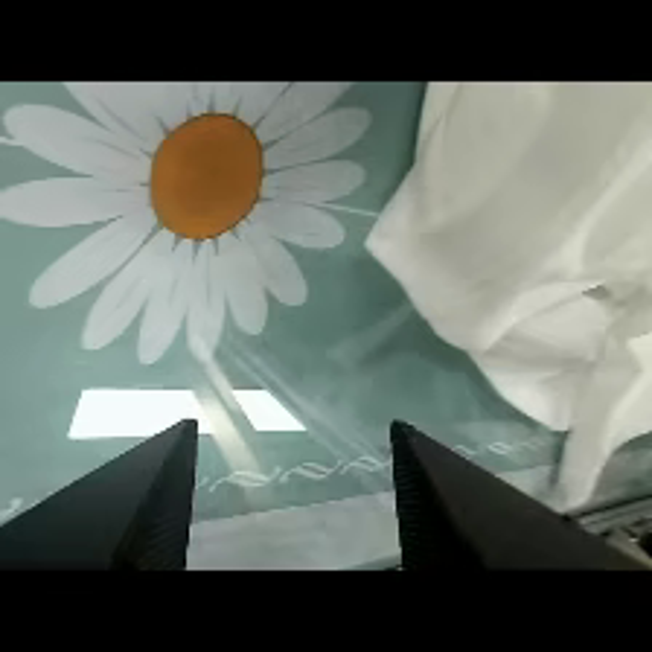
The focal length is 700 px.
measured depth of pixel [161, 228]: 214 mm
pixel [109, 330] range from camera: 218 mm
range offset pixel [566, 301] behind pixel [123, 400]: 105 mm
